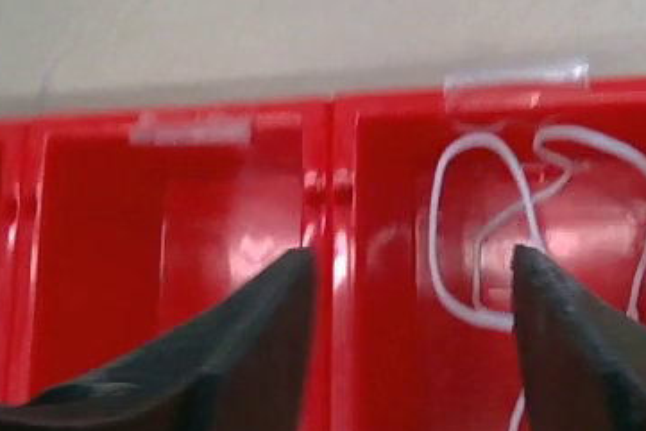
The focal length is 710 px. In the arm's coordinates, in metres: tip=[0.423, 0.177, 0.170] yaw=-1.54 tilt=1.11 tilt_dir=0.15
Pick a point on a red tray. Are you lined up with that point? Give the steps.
Red tray: pixel (6, 267)
Spot straight below the gripper: (503, 299)
Offset right in the image ≈ -0.170 m
Offset up in the image ≈ 0.009 m
Image right, in the arm's axes = (cos(yaw), sin(yaw)) = (cos(-1.54), sin(-1.54)) = (0.031, -1.000)
Image up, in the arm's axes = (-sin(yaw), cos(yaw)) = (1.000, 0.031)
Move = offset right * image right + offset up * image up = -0.170 * (0.031, -1.000) + 0.009 * (1.000, 0.031) = (0.004, 0.170) m
Target = tip + move = (0.423, 0.177) + (0.004, 0.170) = (0.427, 0.347) m
Length of the move = sqrt(0.004^2 + 0.170^2) = 0.170 m
Lined up (within 0.02 m)? 0.170 >= 0.02, so no
